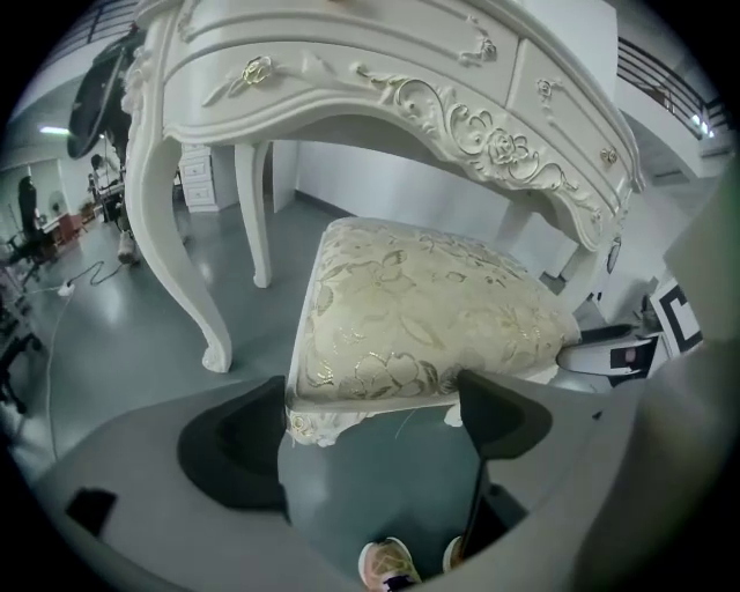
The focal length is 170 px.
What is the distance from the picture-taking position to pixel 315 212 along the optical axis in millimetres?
1471

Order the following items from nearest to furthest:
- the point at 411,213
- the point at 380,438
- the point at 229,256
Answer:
the point at 380,438 → the point at 229,256 → the point at 411,213

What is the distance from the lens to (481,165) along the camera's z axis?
15.4 cm

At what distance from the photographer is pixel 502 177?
0.162 m

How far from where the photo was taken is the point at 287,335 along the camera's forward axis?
1.781 feet

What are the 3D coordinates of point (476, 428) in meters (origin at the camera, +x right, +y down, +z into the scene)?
(0.060, 0.077, 0.075)

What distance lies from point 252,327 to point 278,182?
132.0 centimetres

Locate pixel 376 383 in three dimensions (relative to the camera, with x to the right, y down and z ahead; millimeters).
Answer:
(3, 50, 91)

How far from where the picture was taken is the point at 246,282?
67.5cm

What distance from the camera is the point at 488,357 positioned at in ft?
0.342

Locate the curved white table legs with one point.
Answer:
(174, 254)

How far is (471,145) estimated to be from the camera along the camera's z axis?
0.139 m

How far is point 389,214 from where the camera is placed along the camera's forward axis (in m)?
1.133

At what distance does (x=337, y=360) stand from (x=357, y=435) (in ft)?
1.405

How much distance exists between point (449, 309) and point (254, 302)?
713mm

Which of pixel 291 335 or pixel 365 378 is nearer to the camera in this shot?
pixel 365 378

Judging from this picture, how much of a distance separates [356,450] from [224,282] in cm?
81.4

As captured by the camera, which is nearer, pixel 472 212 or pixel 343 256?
pixel 343 256
